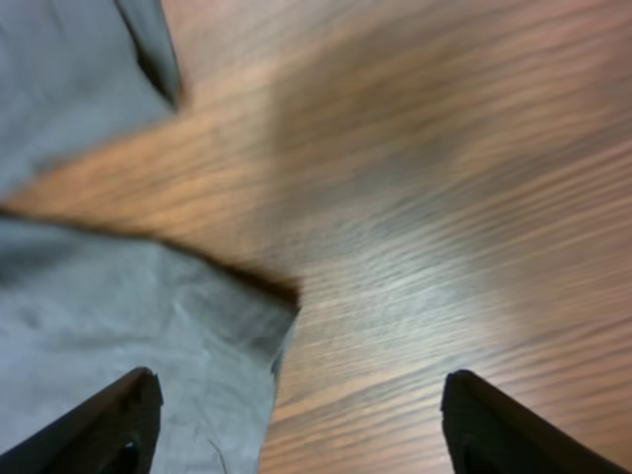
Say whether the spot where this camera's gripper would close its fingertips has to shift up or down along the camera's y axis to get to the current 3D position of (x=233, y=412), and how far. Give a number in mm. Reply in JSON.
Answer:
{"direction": "down", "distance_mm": 69}

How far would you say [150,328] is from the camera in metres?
0.227

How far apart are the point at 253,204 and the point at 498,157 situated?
0.104 metres

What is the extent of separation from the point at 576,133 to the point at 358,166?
8.4 cm

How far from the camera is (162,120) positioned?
0.584 feet

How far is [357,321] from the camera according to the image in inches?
8.44

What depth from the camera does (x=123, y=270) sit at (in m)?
0.213

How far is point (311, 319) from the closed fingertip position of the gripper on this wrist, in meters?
0.122

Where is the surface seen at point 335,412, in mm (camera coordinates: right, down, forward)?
(11, 100, 244)

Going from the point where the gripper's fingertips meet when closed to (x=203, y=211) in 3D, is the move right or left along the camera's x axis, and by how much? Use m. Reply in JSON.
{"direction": "left", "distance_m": 0.048}

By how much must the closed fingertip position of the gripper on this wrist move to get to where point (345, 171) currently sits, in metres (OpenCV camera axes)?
(0.016, -0.062, 0.086)

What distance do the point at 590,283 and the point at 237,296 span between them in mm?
163

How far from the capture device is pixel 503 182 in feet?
0.582

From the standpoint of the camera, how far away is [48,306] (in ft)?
0.740

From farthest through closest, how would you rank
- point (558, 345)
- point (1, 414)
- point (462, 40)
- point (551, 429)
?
1. point (1, 414)
2. point (558, 345)
3. point (462, 40)
4. point (551, 429)

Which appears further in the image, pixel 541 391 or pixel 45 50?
pixel 541 391

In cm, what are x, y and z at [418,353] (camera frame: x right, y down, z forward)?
(5.2, 5.9, 22.0)

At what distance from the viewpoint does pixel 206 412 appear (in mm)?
251

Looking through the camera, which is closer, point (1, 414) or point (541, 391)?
point (541, 391)

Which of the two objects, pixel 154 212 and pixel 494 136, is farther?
pixel 154 212

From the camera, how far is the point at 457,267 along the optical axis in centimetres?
19.6

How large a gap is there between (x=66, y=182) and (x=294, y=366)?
0.482 feet

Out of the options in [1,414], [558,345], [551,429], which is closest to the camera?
[551,429]

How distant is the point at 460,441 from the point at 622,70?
146 millimetres

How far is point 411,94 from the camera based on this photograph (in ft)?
0.543

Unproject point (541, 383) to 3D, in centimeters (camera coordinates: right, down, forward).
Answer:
(11.5, 7.5, 22.1)

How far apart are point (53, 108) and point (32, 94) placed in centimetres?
1.0
